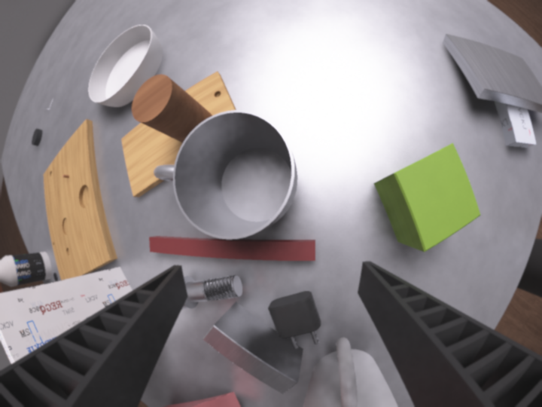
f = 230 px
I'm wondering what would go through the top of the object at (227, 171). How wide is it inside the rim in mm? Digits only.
76
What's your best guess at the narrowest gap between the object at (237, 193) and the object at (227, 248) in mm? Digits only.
12
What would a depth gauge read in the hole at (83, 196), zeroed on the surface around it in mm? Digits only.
7
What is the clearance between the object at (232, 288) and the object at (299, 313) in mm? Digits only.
25
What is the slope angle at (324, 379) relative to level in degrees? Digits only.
85
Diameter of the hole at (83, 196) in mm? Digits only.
31
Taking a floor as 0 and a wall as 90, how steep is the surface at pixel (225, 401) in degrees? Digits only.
90
